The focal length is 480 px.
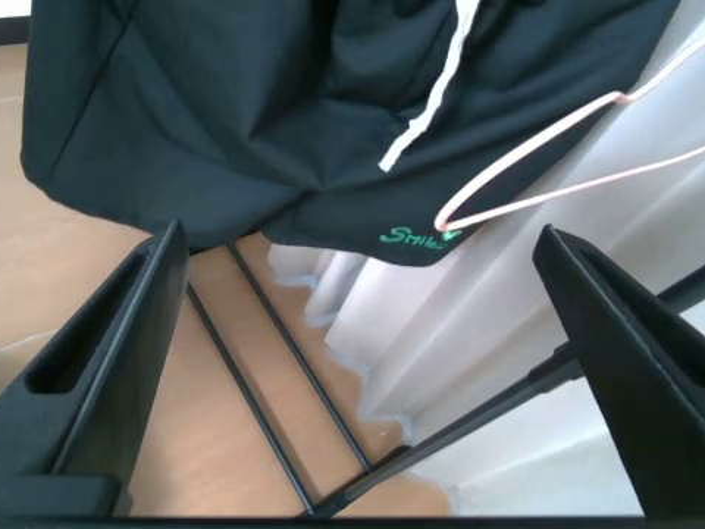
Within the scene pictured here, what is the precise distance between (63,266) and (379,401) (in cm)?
87.6

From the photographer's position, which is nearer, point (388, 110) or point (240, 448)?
point (388, 110)

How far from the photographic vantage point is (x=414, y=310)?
100.2 centimetres

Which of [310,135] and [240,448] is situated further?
[240,448]

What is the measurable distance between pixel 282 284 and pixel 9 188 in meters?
0.799

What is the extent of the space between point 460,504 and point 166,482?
67.8 cm

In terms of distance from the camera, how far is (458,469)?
106.0 cm

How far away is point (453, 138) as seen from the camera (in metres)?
0.467

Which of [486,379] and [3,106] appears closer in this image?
[486,379]

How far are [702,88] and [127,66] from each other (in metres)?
0.527

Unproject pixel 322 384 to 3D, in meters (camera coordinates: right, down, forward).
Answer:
(-0.079, 0.310, 1.223)

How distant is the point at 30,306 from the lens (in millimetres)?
1090

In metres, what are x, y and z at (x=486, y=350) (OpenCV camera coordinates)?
(0.246, 0.158, 0.882)

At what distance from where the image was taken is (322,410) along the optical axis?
1187 mm

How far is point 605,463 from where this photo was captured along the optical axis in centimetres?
73.6

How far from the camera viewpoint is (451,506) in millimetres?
1152

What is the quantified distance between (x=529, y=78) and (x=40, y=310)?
1160 mm

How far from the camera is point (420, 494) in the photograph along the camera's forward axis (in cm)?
115.9

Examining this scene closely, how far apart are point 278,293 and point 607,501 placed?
0.897 metres

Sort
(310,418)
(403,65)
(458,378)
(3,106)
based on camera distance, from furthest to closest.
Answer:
(3,106)
(310,418)
(458,378)
(403,65)

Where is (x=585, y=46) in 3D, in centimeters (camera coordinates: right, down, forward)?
(20.5, -19.3, 42.4)

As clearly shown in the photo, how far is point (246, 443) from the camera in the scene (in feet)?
3.574

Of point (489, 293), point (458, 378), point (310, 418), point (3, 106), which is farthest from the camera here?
point (3, 106)
